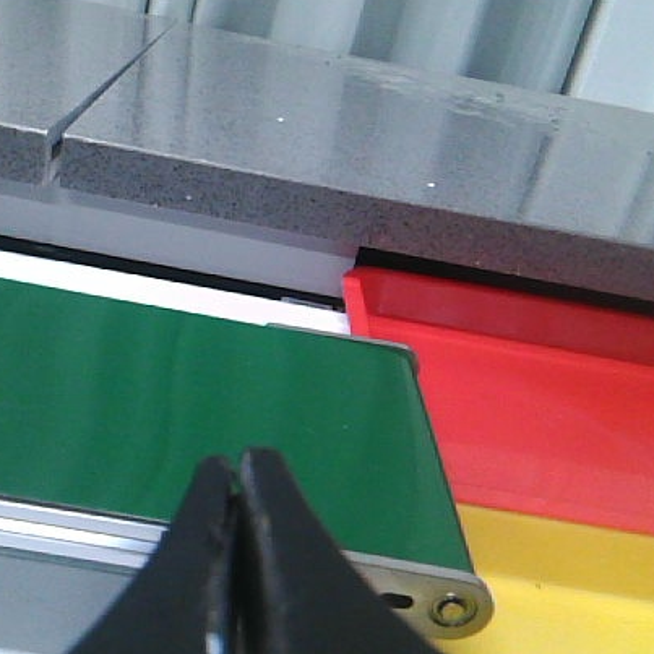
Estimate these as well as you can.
Query: On the screen, which way vertically is the red tray seen at <591, 414> from the yellow tray seen at <610, 615>? Up or down?
Result: Up
Query: Is the yellow tray seen at <610, 615> to the left of the fingers?
Result: No
Query: Which way — right or left — should the gripper move to back off from the red tray seen at <591, 414>?
Result: Left
